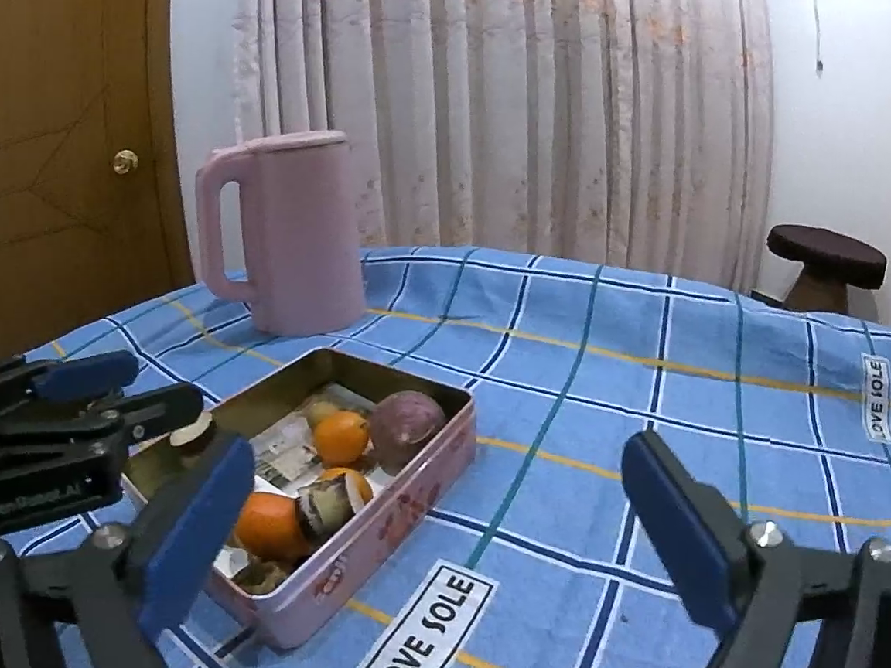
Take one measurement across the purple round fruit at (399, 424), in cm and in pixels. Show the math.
Real size ≈ 5.7 cm
Endpoints: (369, 455), (429, 396)
Size in the image = √((429 − 369)² + (455 − 396)²) = 84 px
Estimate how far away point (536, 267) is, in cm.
51.9
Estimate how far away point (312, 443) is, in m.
0.336
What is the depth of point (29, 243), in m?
0.793
